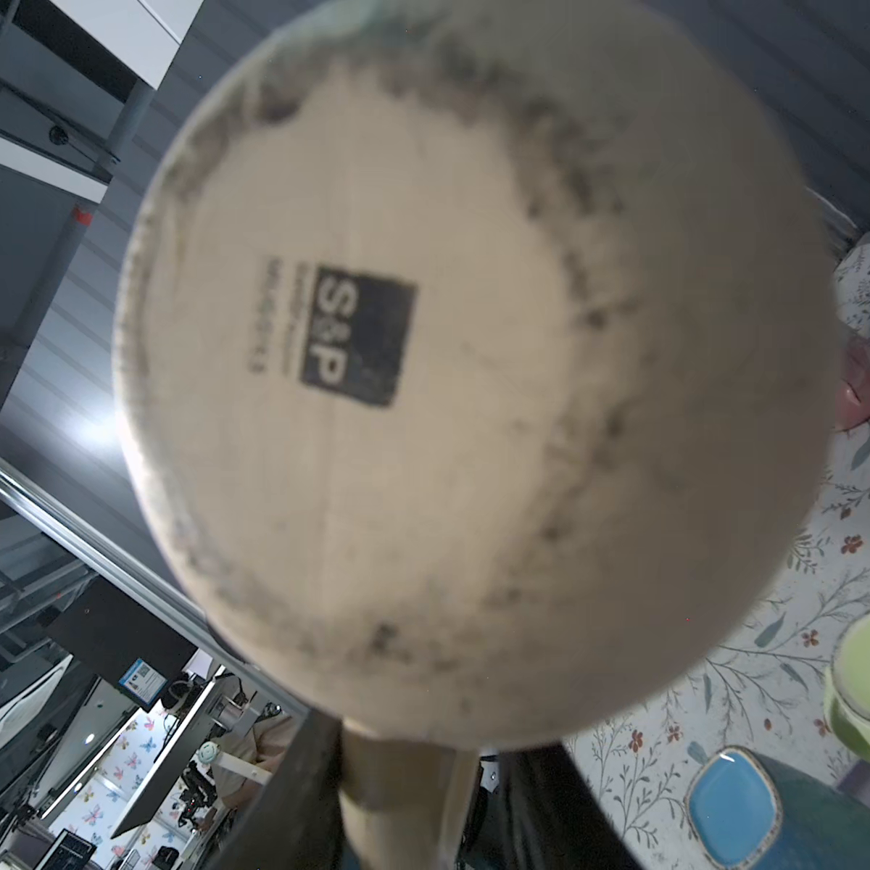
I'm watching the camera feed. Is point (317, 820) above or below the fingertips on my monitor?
Below.
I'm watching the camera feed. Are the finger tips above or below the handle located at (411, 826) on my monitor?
Above.
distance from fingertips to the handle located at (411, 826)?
1.9 centimetres.
